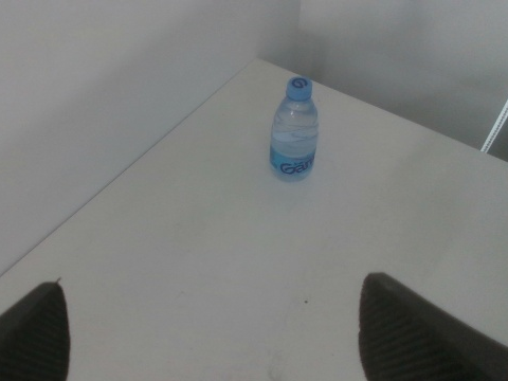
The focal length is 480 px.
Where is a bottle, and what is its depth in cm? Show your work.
Location: (294, 133)
Edge pixels: (272, 127), (317, 130)
Apparent size = √((317 − 272)² + (130 − 127)²) = 45 px
Actual size ≈ 6.0 cm
Distance from the camera = focal length × actual size / apparent size = 480 × 6.0 / 45 = 64.0 cm
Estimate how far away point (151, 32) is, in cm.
65.4
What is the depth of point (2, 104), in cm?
52.7
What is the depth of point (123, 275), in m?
0.650
